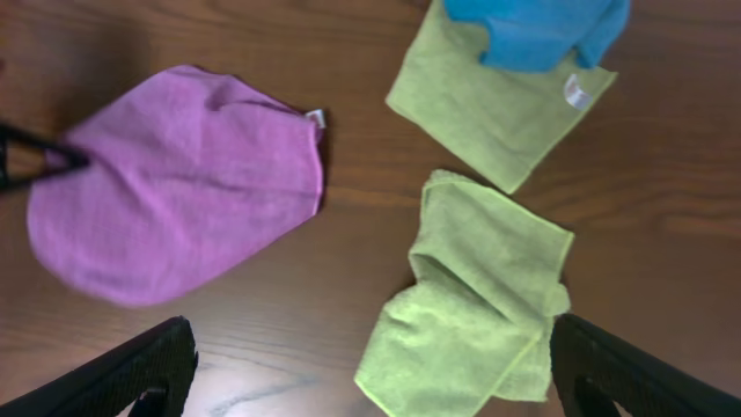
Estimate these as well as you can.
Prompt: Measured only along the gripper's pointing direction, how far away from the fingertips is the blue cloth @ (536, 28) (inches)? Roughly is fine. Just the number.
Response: 14

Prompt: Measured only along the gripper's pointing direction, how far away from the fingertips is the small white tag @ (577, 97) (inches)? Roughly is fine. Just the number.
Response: 14

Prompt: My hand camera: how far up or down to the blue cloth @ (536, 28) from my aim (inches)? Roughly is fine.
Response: up 3

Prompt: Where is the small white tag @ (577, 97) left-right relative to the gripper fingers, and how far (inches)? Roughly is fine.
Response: right 9

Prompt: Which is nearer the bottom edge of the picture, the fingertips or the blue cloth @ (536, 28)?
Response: the fingertips

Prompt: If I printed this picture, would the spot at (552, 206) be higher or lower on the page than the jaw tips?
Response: higher

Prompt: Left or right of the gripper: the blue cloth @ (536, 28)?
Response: right

